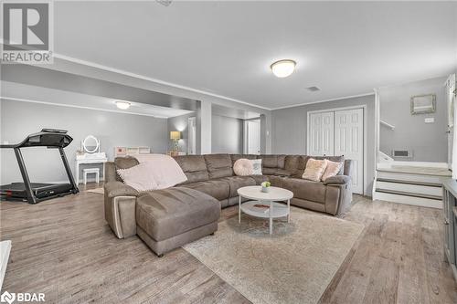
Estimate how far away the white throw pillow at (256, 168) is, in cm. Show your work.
Edges: (256, 159), (257, 175)
Actual size: about 36.5 cm
Apparent size = sqrt((257 - 256)^2 + (175 - 159)^2) = 16 px
Focal length: about 190 px
Depth = focal length * actual size / apparent size = 190 * 36.5 / 16 = 433.4 cm
